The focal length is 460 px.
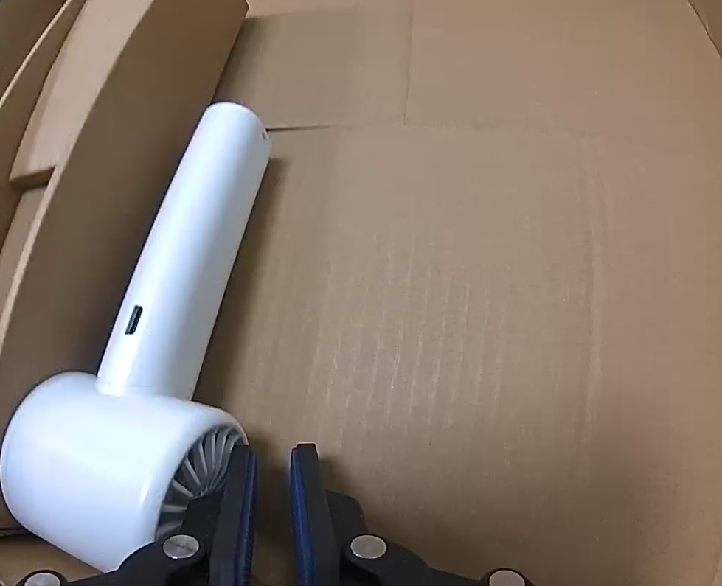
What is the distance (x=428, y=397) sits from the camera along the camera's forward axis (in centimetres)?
12.0

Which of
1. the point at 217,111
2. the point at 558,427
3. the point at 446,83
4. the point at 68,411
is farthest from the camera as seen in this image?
the point at 446,83

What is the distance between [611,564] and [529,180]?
0.377ft

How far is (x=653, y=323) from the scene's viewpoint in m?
0.113

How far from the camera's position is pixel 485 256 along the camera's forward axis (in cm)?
13.1

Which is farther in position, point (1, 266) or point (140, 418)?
point (1, 266)

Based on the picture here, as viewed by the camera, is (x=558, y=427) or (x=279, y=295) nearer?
(x=558, y=427)

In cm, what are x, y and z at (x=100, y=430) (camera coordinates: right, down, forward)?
(-5.8, 3.1, 8.6)

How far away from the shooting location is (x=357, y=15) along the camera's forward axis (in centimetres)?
18.0

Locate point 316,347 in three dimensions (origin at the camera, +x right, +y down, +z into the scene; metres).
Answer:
(-0.013, 0.016, 0.131)

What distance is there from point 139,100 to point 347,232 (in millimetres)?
80

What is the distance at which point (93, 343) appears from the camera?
112 mm

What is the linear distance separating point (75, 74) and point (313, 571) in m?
0.187

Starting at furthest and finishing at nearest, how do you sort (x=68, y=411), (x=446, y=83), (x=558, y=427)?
(x=446, y=83) > (x=558, y=427) > (x=68, y=411)

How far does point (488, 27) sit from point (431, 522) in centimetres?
18.4

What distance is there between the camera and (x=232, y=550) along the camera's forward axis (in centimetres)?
7.3

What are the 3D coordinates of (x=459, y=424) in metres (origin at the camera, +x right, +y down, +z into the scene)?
(0.027, 0.034, 0.115)

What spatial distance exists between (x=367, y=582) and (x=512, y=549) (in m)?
0.053

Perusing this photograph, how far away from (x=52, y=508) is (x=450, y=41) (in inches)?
8.14

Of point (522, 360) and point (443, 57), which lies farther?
point (443, 57)

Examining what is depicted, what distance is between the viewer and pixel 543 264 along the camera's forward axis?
12.6cm

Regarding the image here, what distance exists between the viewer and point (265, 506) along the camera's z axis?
11.5 cm

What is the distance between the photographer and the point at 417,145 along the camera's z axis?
14.9 centimetres
